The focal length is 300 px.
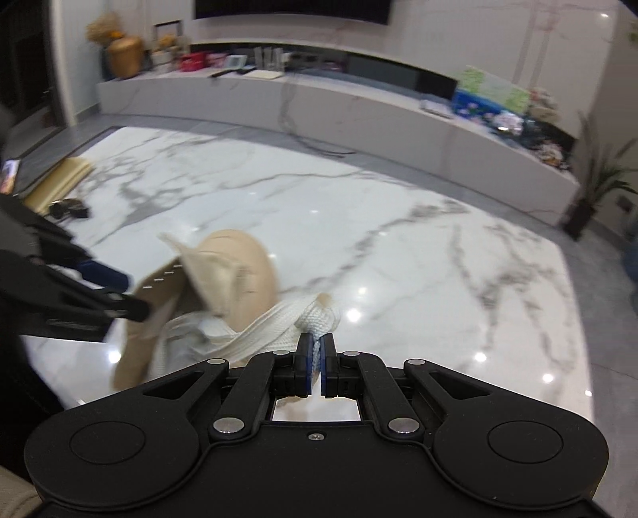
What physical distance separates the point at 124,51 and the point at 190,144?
6.139 feet

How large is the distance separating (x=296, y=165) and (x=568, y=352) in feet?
1.889

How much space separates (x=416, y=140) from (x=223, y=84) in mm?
1112

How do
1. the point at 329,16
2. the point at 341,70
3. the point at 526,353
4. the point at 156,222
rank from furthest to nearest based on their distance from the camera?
the point at 341,70 → the point at 329,16 → the point at 156,222 → the point at 526,353

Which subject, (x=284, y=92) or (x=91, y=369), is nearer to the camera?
(x=91, y=369)

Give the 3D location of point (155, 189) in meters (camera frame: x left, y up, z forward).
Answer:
(0.292, 0.144, 0.468)

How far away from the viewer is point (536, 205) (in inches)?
48.87

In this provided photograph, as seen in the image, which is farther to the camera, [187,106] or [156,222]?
[187,106]

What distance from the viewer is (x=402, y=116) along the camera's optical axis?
4.098 ft

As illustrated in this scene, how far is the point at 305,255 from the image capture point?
39.3 cm

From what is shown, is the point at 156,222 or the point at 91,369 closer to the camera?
the point at 91,369

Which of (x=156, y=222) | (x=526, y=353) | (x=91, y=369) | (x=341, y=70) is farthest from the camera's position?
(x=341, y=70)

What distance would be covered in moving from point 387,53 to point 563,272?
140.4cm

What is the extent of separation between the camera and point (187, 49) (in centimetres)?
150.7

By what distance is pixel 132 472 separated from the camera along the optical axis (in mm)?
36

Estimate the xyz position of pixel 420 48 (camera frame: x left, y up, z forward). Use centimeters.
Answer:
(-53.1, 113.1, 115.4)

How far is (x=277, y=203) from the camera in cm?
46.1

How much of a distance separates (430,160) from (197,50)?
1.703 m

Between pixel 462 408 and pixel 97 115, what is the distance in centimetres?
302.6

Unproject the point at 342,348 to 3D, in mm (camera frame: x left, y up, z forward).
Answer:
(-26, -85, 309)

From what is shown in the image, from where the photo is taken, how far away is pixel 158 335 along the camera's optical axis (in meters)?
0.235

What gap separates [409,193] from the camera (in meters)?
0.523

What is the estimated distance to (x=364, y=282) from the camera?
1.222ft
